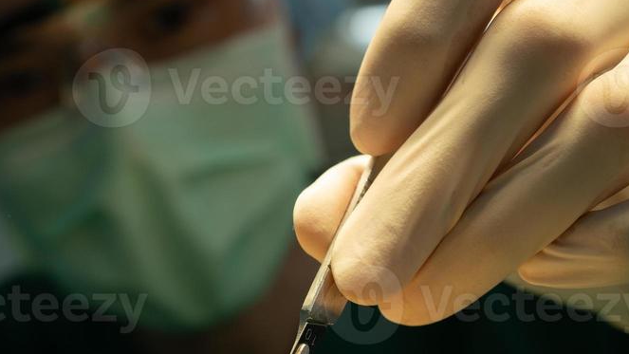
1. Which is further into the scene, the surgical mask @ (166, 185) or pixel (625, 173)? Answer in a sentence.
Of the surgical mask @ (166, 185) and pixel (625, 173), the one farther from the camera is the surgical mask @ (166, 185).
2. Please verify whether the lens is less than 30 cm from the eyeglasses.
no
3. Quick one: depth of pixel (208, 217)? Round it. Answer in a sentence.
In this image, the depth of pixel (208, 217) is roughly 52 cm.
